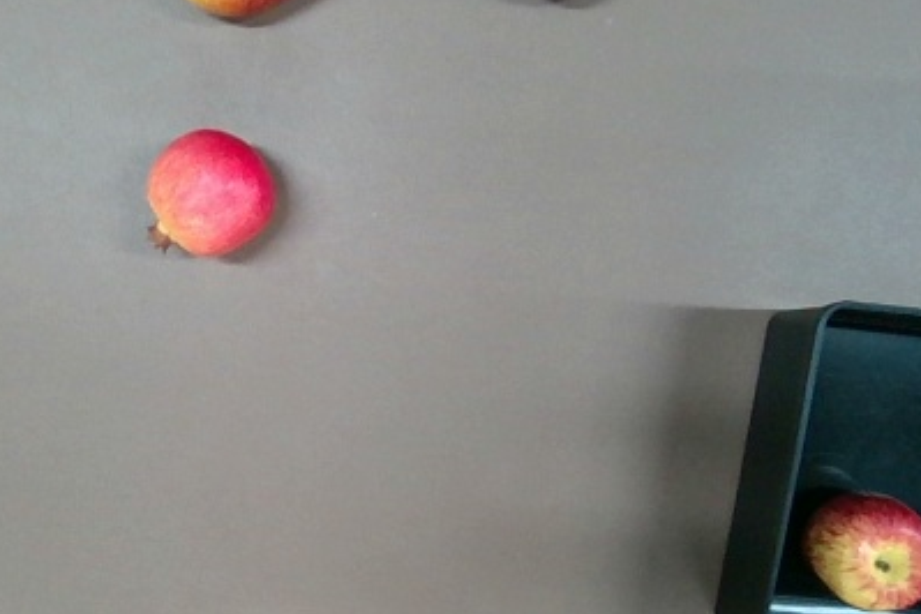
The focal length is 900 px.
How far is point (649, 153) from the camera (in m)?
0.58
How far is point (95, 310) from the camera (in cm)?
63.1
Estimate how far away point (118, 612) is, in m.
0.67
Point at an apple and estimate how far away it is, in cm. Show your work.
Location: (871, 552)
Opposite edges: (835, 595), (910, 510)
Size in pixels = sqrt((910 - 835)^2 + (595 - 510)^2) = 113 px
Physical size: about 6.9 cm
Distance = focal length * physical size / size in pixels = 900 * 6.9 / 113 = 55.0 cm
